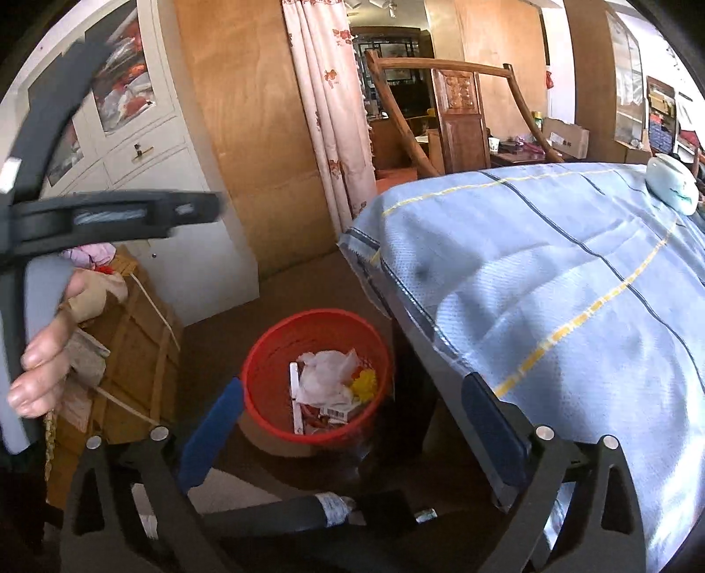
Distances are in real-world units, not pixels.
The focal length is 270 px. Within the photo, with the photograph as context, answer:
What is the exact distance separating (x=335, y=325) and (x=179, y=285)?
1.098m

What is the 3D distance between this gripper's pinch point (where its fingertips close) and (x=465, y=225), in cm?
12.2

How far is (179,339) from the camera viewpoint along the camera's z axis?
118.7 cm

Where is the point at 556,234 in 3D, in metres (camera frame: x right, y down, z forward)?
(0.161, -0.052, 0.170)

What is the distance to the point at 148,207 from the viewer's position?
0.262ft

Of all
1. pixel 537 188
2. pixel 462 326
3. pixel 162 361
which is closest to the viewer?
pixel 462 326

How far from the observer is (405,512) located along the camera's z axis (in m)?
0.296

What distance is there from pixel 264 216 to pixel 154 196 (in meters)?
1.505

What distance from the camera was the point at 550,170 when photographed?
245 millimetres

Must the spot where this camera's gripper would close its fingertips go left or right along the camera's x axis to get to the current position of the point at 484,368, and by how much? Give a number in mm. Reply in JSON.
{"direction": "right", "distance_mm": 60}

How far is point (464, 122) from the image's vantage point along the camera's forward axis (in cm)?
63.8

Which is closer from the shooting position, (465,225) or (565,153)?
(465,225)

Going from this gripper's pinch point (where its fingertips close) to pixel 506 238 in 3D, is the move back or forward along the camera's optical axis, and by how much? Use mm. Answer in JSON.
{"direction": "forward", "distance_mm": 29}

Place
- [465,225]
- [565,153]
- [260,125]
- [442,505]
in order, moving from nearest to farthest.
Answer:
1. [465,225]
2. [442,505]
3. [260,125]
4. [565,153]

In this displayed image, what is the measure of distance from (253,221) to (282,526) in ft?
4.979

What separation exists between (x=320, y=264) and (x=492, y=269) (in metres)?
1.409

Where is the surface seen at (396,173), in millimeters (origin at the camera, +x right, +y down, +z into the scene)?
(469, -1447, 2836)

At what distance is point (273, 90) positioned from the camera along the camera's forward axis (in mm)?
1019

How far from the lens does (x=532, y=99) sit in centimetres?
139.4

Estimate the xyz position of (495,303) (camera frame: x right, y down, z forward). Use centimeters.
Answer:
(7.0, 0.2, 12.5)

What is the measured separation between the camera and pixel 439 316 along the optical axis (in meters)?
0.145

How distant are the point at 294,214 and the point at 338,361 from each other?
51.60 inches

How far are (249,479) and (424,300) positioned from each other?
36.57 inches

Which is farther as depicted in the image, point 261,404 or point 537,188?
point 261,404

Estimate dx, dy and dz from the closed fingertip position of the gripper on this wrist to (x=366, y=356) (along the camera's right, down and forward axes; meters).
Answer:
(0.016, 0.050, 0.283)

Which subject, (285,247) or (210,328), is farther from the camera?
(285,247)

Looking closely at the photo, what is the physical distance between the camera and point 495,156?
1.326 m
